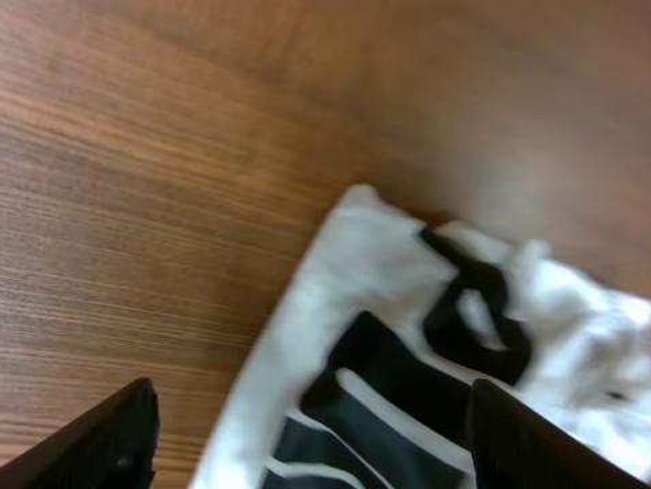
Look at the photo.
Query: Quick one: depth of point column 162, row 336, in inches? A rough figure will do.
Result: 8 inches
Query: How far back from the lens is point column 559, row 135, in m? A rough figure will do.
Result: 0.24 meters
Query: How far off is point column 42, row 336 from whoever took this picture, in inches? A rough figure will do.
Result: 7 inches
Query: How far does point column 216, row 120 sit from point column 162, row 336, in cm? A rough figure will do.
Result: 10 centimeters
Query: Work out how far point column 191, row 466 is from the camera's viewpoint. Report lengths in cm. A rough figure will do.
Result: 23 centimeters
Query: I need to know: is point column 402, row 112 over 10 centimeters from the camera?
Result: yes
